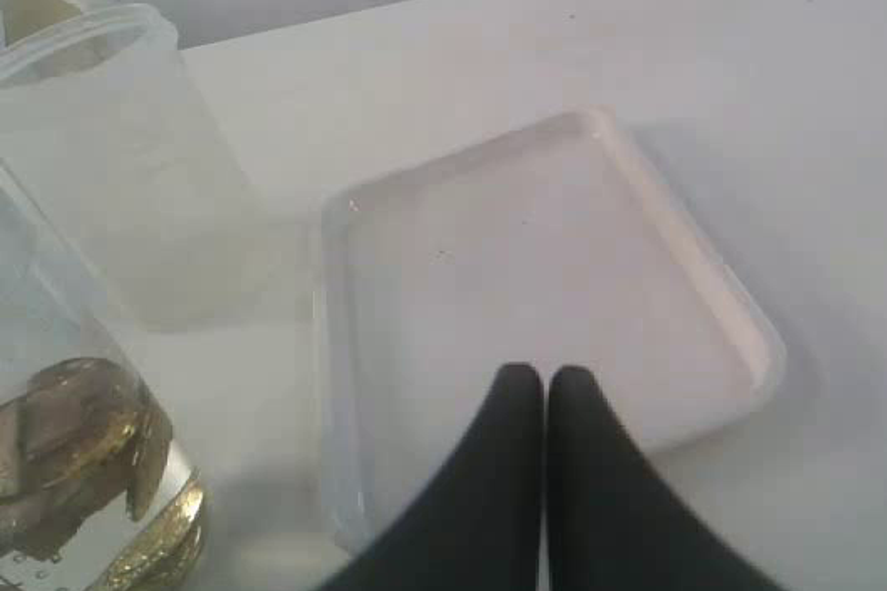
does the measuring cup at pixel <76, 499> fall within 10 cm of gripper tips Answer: No.
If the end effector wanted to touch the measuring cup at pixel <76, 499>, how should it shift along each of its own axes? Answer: Left: 14.8 cm / down: 10.3 cm / forward: 12.3 cm.
